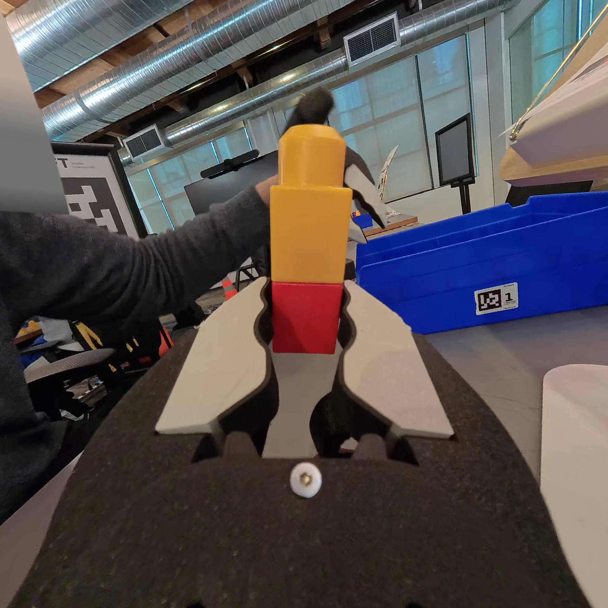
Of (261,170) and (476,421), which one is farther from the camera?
(261,170)

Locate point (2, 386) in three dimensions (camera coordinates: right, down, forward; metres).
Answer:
(-0.310, 0.085, 0.262)

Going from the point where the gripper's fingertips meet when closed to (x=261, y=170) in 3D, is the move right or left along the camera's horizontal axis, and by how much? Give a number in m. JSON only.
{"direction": "left", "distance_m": 0.591}

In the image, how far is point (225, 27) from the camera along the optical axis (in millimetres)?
2503

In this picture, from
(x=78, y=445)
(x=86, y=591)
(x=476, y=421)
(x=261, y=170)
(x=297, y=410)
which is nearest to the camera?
(x=86, y=591)

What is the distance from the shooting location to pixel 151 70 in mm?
2734

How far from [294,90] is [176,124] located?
1.993 m

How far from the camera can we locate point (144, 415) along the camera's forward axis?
0.209 ft

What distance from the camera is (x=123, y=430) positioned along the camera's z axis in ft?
0.198

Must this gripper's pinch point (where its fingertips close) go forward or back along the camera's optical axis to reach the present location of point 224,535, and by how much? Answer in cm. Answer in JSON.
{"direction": "back", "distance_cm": 10.1}

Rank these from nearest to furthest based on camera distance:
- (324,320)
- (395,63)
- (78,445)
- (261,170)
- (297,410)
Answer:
(324,320)
(297,410)
(78,445)
(261,170)
(395,63)

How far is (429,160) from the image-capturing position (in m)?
4.392

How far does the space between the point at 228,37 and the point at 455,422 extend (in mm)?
3770

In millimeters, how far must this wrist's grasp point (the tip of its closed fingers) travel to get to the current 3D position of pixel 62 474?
328

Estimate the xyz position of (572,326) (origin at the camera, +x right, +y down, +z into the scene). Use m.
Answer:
(0.262, 0.022, 0.249)

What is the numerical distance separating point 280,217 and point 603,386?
0.816ft

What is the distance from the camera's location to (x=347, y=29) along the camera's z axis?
3.575 meters

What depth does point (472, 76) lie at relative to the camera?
3.810 metres

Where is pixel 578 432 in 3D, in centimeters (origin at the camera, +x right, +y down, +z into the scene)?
(16.6, 7.8, 15.4)

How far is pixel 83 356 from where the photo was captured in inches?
20.12

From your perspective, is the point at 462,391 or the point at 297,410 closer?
the point at 462,391

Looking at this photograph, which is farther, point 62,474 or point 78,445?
point 78,445

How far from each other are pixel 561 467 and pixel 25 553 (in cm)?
36.3

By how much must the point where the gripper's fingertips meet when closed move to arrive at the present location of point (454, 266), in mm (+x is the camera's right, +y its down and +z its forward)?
(156, -28, 123)

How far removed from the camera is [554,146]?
11.4 cm

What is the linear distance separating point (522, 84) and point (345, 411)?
5.694 meters

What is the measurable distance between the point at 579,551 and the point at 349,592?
148 millimetres
